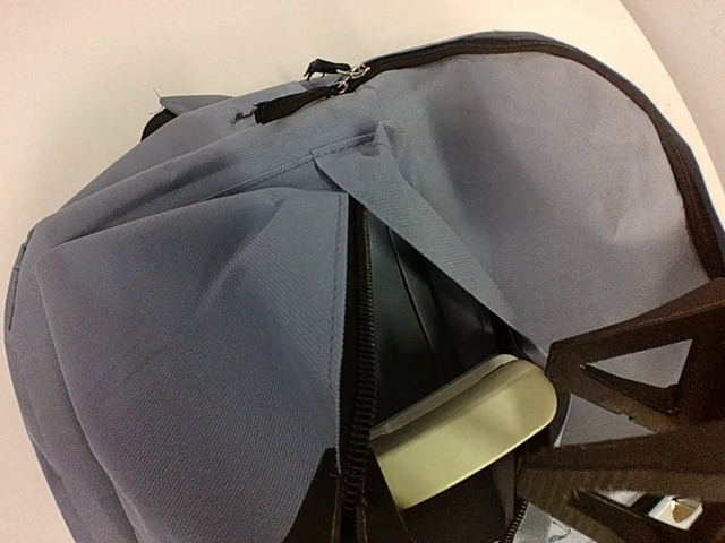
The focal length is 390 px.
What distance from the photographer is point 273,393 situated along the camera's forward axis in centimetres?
11.9

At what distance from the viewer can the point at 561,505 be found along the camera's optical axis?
0.261 ft

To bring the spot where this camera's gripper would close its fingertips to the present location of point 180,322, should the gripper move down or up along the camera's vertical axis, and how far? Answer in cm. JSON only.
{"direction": "up", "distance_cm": 3.1}

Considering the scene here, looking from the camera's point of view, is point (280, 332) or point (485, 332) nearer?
point (280, 332)

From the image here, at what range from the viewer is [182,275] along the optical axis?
0.443ft

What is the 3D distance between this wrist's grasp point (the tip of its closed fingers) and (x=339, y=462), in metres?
0.014

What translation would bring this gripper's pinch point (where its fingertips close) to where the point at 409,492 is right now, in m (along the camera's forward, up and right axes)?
(0.029, -0.031, 0.020)

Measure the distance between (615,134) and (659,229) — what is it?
6.5 centimetres

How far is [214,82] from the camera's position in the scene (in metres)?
0.251

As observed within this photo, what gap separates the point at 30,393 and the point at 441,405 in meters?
0.182

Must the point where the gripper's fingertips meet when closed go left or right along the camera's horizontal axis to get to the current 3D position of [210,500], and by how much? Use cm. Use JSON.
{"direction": "left", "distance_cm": 4.8}

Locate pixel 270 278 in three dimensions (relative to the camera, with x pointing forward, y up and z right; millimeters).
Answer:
(131, -5, -29)

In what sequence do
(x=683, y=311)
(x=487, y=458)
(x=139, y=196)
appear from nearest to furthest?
(x=683, y=311), (x=487, y=458), (x=139, y=196)

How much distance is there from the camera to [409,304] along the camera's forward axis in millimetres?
158

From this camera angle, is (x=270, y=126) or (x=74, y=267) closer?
(x=74, y=267)

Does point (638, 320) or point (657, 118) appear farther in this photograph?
point (657, 118)

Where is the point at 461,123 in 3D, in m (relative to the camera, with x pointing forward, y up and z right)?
(0.184, 0.072, 0.056)

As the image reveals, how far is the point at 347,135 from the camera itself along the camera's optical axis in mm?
168

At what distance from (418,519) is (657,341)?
11.7 centimetres

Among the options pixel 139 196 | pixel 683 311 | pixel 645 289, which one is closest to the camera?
pixel 683 311

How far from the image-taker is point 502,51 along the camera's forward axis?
0.185 meters

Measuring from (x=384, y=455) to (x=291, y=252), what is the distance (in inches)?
3.13

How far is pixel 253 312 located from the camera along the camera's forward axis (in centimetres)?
12.9

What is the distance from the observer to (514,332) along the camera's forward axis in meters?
0.155

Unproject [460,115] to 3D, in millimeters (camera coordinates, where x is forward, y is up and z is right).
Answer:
(183, 76, 55)

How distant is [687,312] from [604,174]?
0.397 feet

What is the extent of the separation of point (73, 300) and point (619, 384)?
217 millimetres
